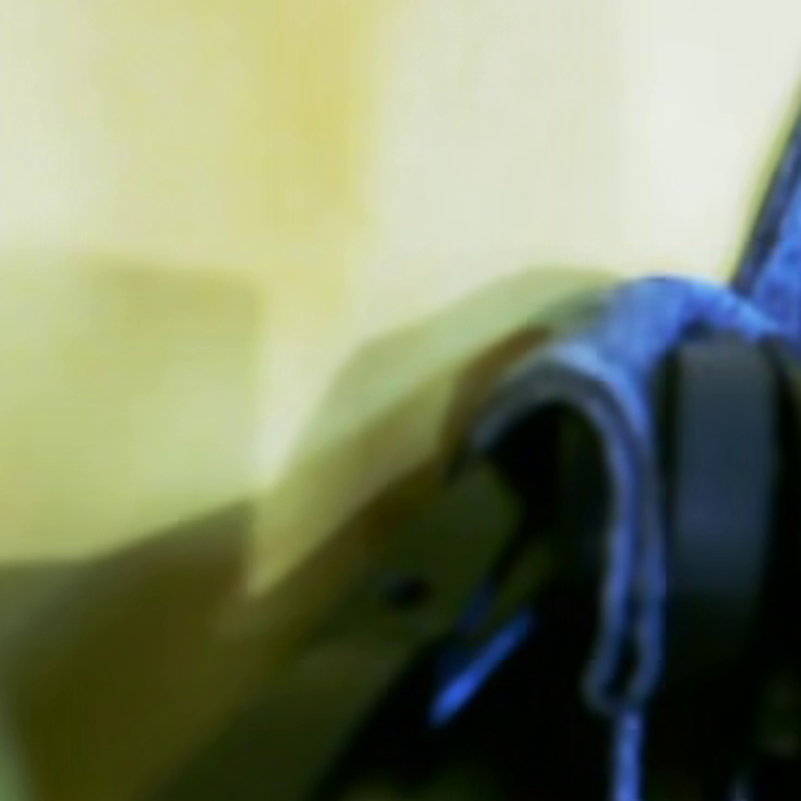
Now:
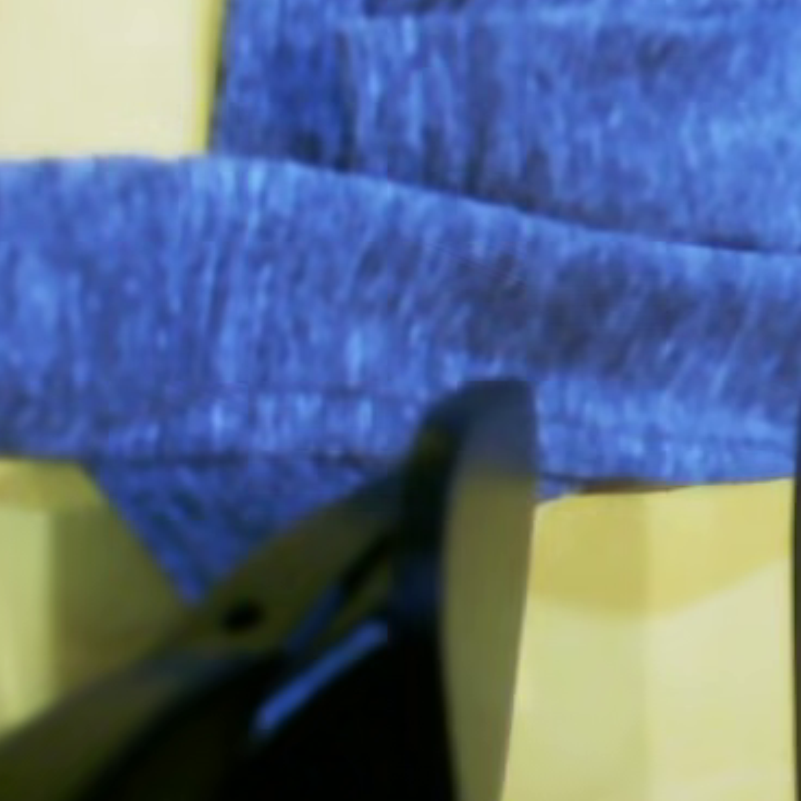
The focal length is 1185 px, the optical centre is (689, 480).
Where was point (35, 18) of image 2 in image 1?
[621, 145]
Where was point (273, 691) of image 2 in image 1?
on the gripper
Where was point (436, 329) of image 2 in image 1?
out of view
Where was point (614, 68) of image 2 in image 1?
out of view
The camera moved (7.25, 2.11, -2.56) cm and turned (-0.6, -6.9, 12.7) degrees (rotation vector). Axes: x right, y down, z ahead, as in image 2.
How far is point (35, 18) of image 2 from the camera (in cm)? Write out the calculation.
Match in image 1: (621, 145)
Lens distortion: small
Without the rotation = (621, 145) rotated by (0.6, 6.9, -12.7) degrees = (689, 140)
Parallax in x = 689 - 35 = 654 px
Pixels from centre = 689 - 689 = 0 px
Depth = (focal length * move right - pixels from centre * move ahead) / parallax = (1185 * 7.25 - 0 * (-2.56)) / 654 = (8591.25 - 0) / 654 = 8591.25 / 654 = 13.1 cm
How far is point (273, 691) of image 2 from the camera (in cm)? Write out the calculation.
Match in image 1: it moves with the camera, so can't triangulate
Depth ≈ 7.9 cm
